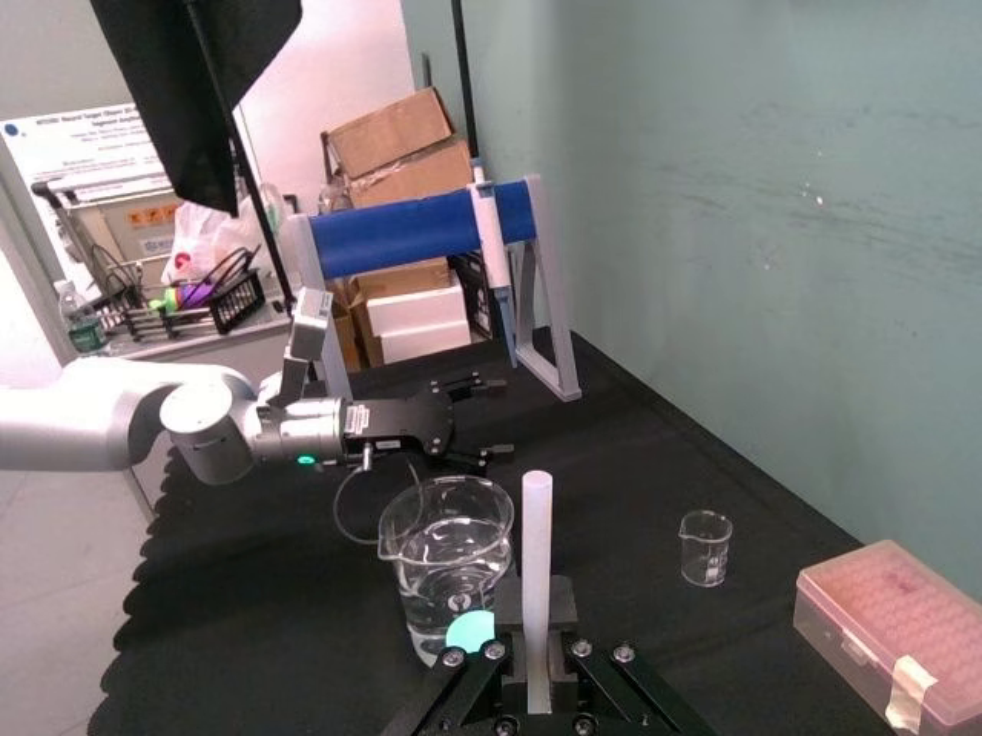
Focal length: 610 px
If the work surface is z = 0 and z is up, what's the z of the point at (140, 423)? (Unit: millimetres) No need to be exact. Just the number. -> 149
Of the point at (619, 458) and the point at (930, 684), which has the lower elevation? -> point at (619, 458)
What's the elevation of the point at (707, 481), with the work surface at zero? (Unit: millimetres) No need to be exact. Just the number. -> 0
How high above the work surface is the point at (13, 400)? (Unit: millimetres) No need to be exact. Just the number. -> 189
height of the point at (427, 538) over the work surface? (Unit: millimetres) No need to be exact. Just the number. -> 88
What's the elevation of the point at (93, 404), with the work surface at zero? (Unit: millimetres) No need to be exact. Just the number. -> 178
